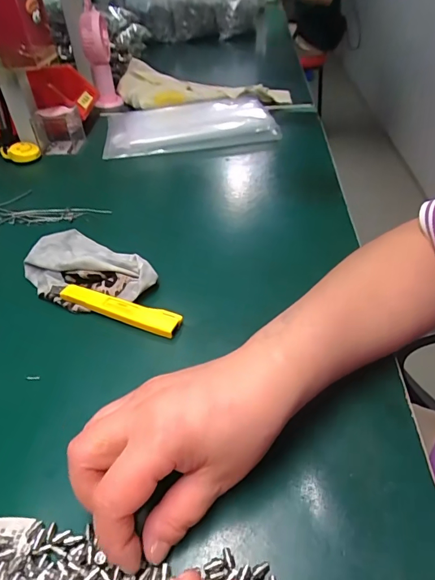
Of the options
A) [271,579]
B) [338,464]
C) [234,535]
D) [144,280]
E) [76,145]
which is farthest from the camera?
[76,145]

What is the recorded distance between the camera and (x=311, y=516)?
227mm

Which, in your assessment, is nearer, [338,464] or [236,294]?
[338,464]

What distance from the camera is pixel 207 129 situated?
63.3 centimetres

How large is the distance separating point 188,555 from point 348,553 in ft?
0.275

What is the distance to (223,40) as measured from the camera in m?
1.365

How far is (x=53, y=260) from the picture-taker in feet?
1.266

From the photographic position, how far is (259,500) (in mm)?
236

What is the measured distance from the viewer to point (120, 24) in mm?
883

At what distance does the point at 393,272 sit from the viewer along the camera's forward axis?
29.8 centimetres

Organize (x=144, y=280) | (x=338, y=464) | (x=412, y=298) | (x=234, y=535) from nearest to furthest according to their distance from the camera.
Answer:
(x=234, y=535) → (x=338, y=464) → (x=412, y=298) → (x=144, y=280)

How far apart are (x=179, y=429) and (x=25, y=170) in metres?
0.577

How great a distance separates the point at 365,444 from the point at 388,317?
3.33 inches

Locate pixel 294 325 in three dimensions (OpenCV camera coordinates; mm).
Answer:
(47, 22, 252)

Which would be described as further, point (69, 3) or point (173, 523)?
point (69, 3)

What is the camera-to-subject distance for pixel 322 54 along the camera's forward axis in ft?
7.805

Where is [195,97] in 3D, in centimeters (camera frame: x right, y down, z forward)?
(-3.8, -33.7, 71.6)

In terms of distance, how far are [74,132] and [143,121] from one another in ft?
0.368

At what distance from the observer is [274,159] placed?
569 mm

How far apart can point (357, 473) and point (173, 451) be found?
0.385ft

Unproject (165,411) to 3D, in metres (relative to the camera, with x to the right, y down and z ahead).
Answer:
(-0.026, 0.061, 0.204)

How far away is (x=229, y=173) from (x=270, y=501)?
428 mm
